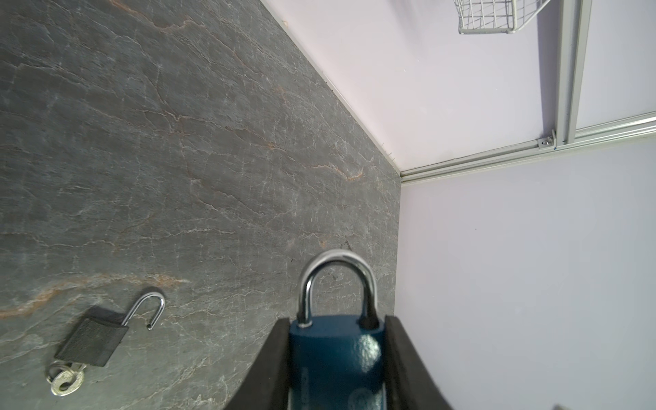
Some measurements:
Check whether the distance from the camera to the spot at pixel (231,379) is below 0.54m. Answer yes or no.
yes
Checking: how far is the spot at pixel (561,284) from my camera right now? No need to be exact.
0.48m
distance camera the spot at pixel (553,253)
No need to be exact.
0.50m
More than 0.18m between the camera and the spot at pixel (262,184)? Answer yes or no.
yes
How far does the spot at pixel (456,393) sit from the spot at pixel (231,379)? No need to be exact.
0.49m
Which is the far one, the spot at pixel (130,291) or the spot at pixel (456,393)?
the spot at pixel (456,393)
How far is the spot at pixel (553,253) to the spot at pixel (395,166)? No need to be exact.
0.42m
